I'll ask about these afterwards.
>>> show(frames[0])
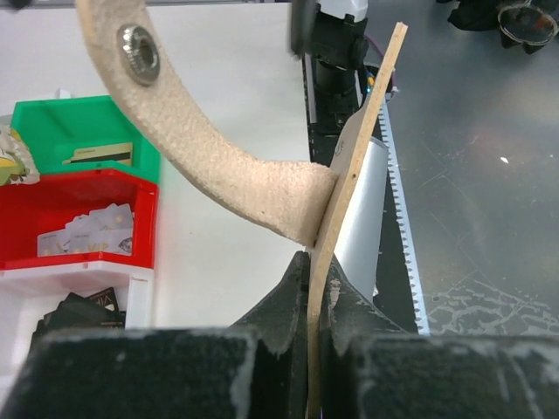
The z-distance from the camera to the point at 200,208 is 21.7 inches.
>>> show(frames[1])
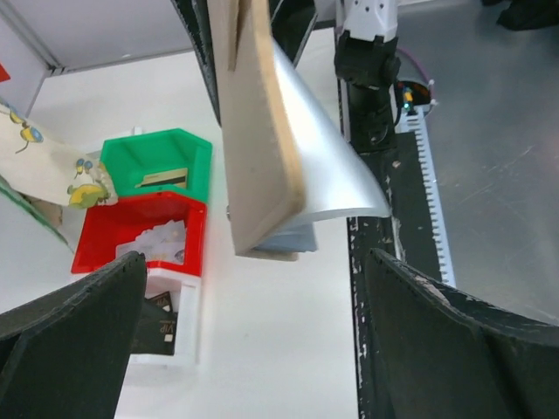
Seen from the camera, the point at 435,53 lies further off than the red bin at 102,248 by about 4.3 inches.
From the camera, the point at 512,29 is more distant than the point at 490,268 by 7.1 inches.
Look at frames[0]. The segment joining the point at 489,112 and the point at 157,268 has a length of 22.4 inches.
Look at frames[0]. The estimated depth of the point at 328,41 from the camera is 20.1 inches.
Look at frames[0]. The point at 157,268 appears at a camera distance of 20.4 inches.
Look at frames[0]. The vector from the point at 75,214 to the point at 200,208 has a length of 6.6 inches.
